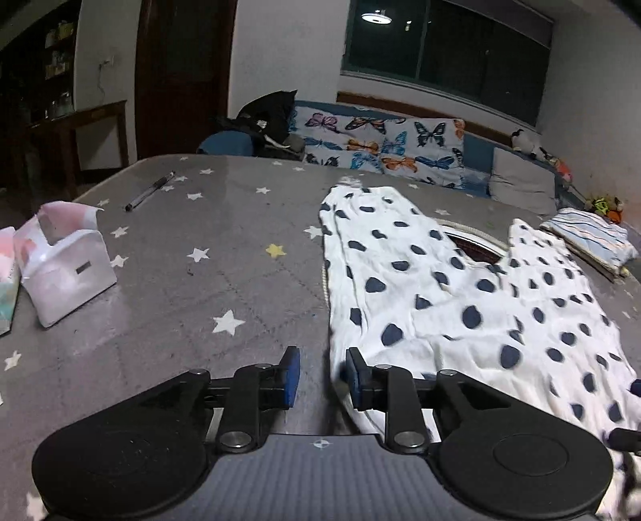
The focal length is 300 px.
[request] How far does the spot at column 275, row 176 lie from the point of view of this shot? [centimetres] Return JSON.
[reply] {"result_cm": 48.0}
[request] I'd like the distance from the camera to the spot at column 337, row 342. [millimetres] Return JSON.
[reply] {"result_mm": 198}
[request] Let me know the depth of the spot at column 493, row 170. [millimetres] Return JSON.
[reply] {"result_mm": 1779}
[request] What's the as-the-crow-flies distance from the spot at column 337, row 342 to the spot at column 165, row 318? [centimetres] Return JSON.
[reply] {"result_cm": 13.3}
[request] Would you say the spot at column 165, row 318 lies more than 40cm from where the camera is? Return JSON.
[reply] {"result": false}
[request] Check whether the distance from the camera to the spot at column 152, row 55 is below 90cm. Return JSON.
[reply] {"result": false}
